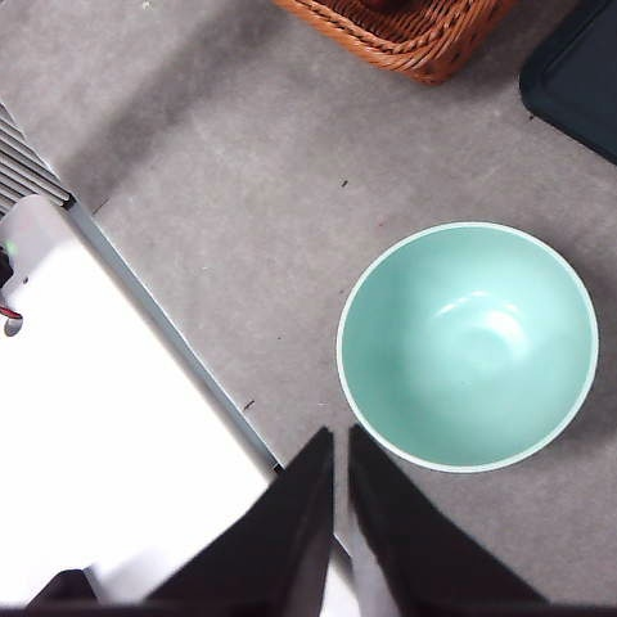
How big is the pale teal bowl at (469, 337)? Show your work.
Real span ~ 12.3 cm
Edge pixels: (337, 347), (597, 347)
Span in pixels = 597 - 337 = 260 px
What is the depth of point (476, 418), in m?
0.30
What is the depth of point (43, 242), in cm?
47.5
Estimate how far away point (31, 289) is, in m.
0.46
